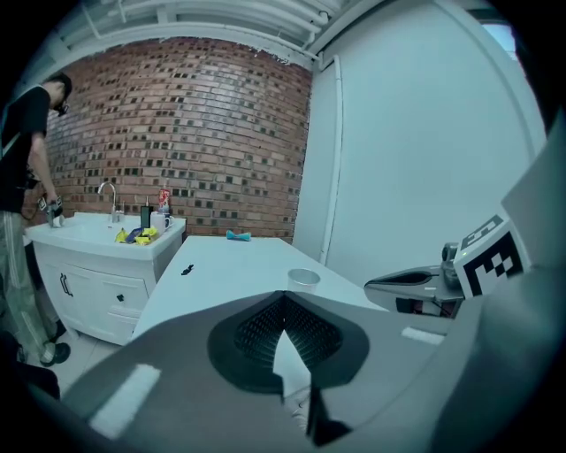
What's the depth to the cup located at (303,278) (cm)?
31.2 cm
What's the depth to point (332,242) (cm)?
75.6 cm
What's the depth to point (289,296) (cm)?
9.5 cm
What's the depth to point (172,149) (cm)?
64.4 cm
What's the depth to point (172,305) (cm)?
21.3 cm
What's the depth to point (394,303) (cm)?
12.1 cm
